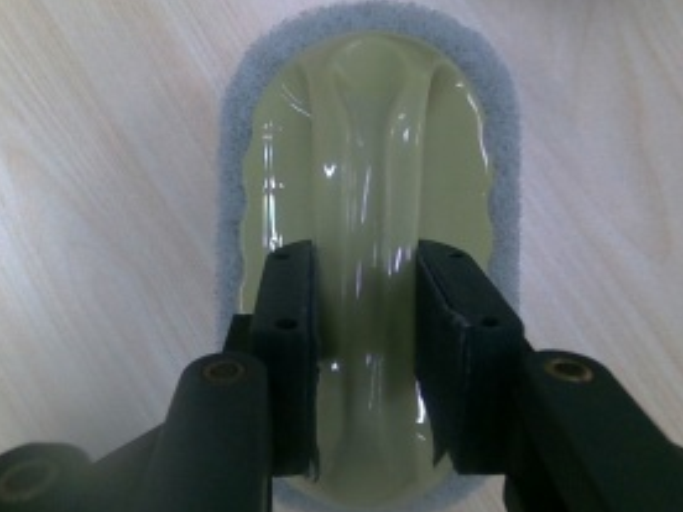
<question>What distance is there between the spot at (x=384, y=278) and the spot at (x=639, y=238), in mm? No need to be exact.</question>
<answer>122 mm</answer>
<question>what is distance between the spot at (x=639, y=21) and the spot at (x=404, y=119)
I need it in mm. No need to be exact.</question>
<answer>116 mm</answer>
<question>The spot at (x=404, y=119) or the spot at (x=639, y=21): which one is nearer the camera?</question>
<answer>the spot at (x=404, y=119)</answer>
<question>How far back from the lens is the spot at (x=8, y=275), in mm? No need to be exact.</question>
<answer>181 mm</answer>
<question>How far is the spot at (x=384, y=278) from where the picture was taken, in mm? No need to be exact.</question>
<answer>102 mm</answer>
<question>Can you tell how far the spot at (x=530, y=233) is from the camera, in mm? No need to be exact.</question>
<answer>182 mm</answer>
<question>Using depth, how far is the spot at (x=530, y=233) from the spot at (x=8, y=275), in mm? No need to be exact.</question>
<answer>179 mm</answer>
